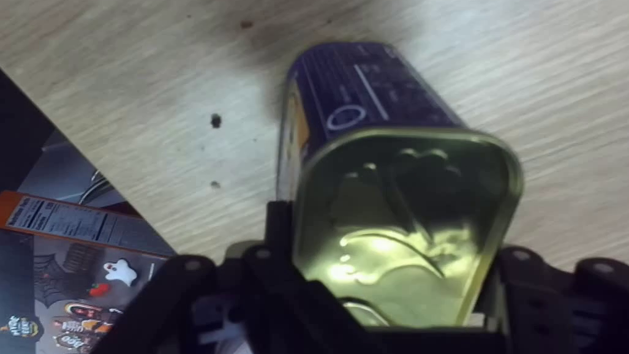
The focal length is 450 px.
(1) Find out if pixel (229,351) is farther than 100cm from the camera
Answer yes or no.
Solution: no
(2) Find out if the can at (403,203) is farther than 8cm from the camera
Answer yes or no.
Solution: yes
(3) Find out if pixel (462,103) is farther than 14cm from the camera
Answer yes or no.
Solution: yes
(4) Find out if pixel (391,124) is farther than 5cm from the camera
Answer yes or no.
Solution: yes
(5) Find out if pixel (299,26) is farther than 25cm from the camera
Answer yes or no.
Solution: no
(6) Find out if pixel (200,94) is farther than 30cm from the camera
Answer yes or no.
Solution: no
